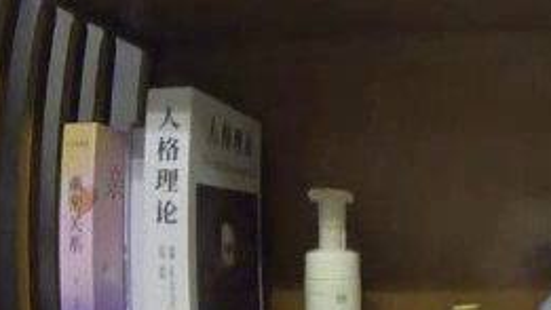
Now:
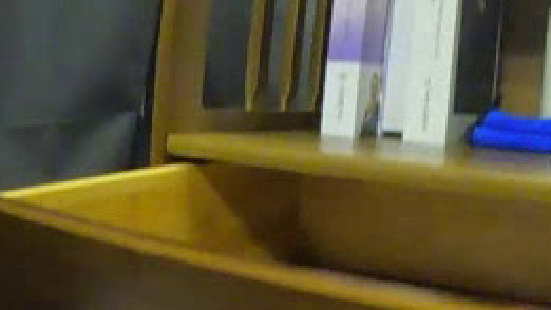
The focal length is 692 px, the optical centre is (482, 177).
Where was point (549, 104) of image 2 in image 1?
out of view
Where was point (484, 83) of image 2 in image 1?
out of view
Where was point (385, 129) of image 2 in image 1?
out of view
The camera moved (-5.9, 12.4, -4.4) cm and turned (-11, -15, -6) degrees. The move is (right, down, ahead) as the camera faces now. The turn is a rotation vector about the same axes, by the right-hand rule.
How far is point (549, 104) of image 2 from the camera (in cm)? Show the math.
In image 1: out of view, so can't triangulate
Depth by eye ≈ 58.2 cm
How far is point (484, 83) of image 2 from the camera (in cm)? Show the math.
In image 1: out of view, so can't triangulate
Depth by eye ≈ 61.1 cm
